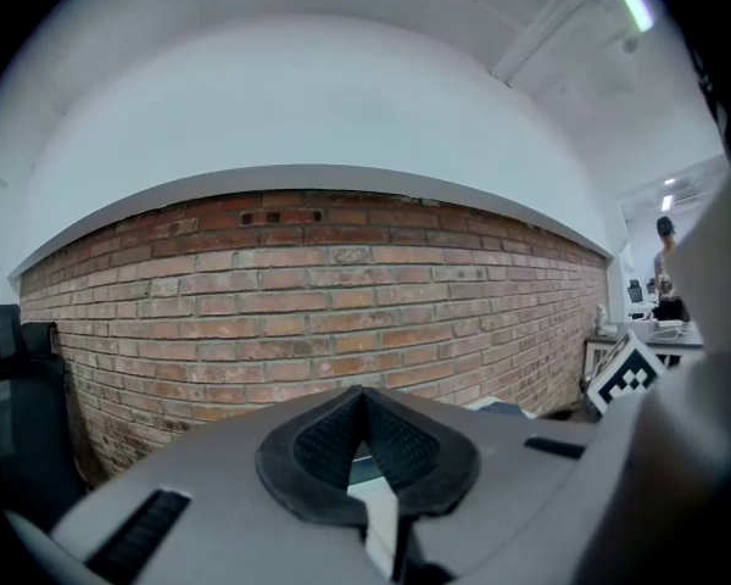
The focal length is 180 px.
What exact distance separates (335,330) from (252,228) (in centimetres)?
35.5

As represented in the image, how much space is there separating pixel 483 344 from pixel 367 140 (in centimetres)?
70.7

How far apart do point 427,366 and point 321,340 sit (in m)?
0.317

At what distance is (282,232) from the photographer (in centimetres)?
45.3

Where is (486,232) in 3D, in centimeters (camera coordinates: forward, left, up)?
(62.0, -46.6, 23.4)

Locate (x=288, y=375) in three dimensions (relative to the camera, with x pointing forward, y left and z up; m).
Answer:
(0.422, 0.196, -0.213)

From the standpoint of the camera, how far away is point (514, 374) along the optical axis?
1.968 feet

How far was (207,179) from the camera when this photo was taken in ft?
1.008

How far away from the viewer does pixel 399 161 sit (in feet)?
1.278

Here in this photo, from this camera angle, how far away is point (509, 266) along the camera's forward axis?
63.7 centimetres

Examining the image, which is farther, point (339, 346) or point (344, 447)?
point (339, 346)

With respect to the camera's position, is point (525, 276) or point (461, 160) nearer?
point (461, 160)

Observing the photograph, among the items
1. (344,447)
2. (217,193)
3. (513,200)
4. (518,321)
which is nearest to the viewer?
(344,447)

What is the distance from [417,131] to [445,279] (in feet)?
1.480

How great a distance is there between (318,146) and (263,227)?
0.247 metres

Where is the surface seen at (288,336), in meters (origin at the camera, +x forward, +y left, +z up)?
(0.434, 0.194, -0.112)

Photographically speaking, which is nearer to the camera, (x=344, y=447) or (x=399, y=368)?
(x=344, y=447)

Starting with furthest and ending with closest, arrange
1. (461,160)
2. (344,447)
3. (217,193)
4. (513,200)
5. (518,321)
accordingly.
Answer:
(518,321)
(513,200)
(461,160)
(217,193)
(344,447)

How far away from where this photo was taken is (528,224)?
708 mm

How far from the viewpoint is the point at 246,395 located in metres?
0.390

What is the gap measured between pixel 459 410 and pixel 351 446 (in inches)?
2.59

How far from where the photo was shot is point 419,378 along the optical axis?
19.71 inches

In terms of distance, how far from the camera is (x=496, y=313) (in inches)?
23.40
